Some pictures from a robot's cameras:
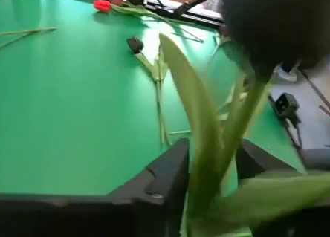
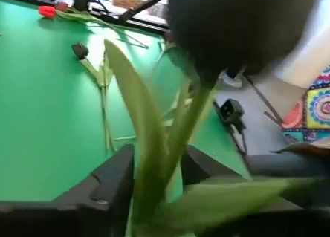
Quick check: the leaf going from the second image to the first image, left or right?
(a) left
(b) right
(b)
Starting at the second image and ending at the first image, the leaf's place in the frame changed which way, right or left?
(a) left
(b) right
(b)
